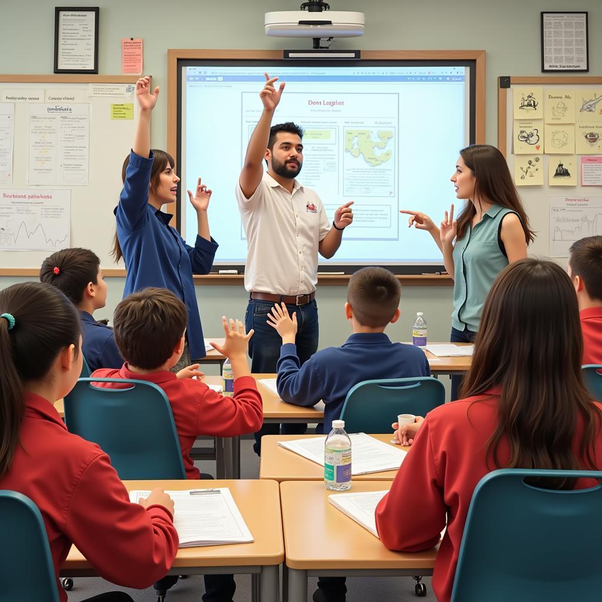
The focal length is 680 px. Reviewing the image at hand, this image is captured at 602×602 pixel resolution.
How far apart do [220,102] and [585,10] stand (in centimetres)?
257

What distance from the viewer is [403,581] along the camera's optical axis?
8.77 feet

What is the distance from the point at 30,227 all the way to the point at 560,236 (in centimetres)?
365

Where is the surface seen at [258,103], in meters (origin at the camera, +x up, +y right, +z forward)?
(1.34, -0.28, 4.58)

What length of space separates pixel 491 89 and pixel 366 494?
3.80m

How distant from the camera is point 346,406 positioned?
2.07 metres

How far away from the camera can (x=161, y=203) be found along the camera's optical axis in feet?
10.3

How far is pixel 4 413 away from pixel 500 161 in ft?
9.49

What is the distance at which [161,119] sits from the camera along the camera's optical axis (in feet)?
15.1

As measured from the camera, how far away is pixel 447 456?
1195mm

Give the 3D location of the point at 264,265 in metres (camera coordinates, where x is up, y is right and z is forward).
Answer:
(0.19, -0.20, 3.65)

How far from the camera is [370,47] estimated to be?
4574 millimetres

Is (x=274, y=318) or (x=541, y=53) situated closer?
(x=274, y=318)

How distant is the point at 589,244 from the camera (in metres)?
2.50

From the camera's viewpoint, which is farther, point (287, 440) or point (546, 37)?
point (546, 37)

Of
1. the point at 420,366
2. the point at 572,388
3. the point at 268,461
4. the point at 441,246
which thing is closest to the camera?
the point at 572,388

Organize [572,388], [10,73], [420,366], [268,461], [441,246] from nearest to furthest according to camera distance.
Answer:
1. [572,388]
2. [268,461]
3. [420,366]
4. [441,246]
5. [10,73]

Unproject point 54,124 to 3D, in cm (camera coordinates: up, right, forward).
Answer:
(119, -167, 458)

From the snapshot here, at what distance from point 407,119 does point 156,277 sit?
2.49m

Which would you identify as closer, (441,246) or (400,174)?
(441,246)

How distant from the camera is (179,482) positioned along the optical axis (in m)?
1.63

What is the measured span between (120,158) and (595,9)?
3404mm

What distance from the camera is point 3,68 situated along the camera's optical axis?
4566mm
